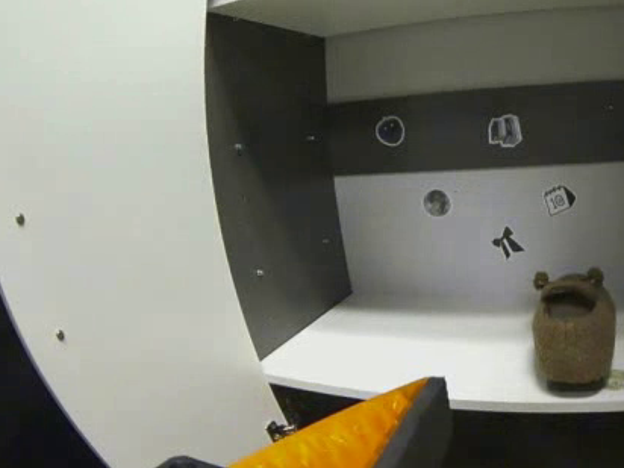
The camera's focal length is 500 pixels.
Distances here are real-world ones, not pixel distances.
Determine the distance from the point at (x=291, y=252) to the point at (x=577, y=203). 40.1 cm
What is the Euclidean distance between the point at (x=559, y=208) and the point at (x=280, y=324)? 42.3 cm
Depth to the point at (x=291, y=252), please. 66.9 cm
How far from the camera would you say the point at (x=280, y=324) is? 64.3 cm
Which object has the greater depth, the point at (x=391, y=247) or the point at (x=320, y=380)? The point at (x=391, y=247)
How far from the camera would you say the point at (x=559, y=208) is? 59.5 cm
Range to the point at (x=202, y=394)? 47.4 cm
